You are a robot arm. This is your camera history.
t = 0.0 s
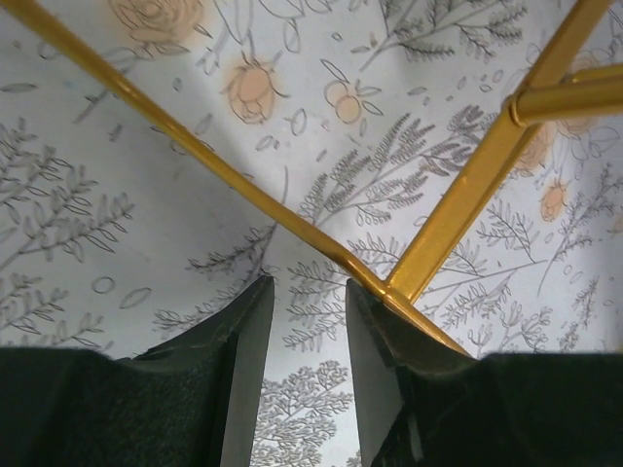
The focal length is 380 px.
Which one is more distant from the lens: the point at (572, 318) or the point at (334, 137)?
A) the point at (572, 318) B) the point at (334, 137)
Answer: A) the point at (572, 318)
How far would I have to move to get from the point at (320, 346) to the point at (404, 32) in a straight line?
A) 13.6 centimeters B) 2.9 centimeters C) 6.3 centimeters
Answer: A) 13.6 centimeters
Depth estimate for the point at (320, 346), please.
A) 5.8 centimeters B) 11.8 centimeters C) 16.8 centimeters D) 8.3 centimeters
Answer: C) 16.8 centimeters
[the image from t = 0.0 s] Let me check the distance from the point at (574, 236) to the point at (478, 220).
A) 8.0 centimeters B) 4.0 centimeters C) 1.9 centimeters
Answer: A) 8.0 centimeters
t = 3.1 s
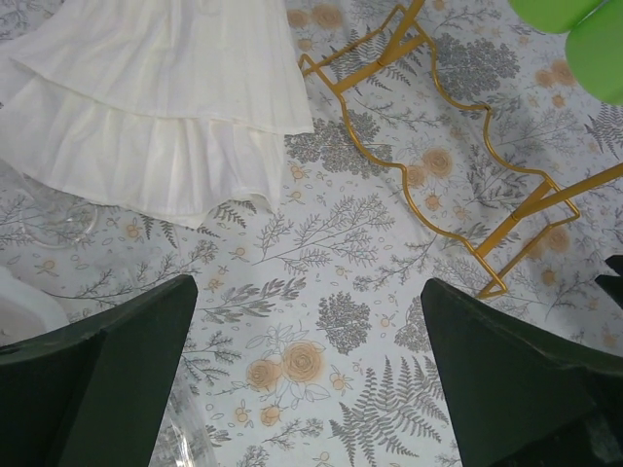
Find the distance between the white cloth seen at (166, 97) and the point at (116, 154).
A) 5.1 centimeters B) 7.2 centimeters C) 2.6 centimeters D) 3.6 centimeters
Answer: B) 7.2 centimeters
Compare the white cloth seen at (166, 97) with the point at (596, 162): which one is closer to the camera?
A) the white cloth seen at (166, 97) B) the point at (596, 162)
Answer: A) the white cloth seen at (166, 97)
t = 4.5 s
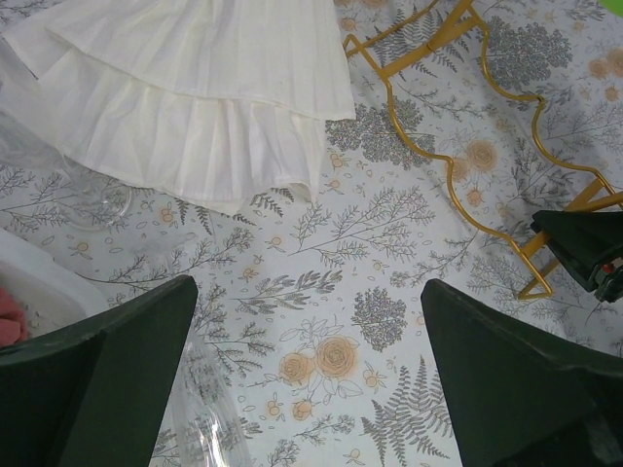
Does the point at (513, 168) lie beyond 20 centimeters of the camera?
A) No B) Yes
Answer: B) Yes
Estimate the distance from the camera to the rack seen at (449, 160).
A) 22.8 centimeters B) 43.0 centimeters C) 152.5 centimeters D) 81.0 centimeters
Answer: B) 43.0 centimeters
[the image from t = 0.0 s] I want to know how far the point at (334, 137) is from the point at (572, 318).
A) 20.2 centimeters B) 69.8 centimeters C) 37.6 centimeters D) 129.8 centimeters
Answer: A) 20.2 centimeters
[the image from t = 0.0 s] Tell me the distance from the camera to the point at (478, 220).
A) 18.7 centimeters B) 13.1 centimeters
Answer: A) 18.7 centimeters
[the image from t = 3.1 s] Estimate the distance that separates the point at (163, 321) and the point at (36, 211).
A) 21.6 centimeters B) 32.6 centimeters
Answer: B) 32.6 centimeters
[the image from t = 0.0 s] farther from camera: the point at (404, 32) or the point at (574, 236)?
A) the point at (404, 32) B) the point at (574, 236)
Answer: B) the point at (574, 236)
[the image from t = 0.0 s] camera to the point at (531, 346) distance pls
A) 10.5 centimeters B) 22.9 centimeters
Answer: B) 22.9 centimeters
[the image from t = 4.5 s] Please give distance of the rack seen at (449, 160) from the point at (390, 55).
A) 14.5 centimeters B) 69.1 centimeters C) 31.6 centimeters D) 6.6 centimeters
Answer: A) 14.5 centimeters
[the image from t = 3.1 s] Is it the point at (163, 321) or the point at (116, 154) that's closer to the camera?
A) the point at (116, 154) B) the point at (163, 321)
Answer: B) the point at (163, 321)
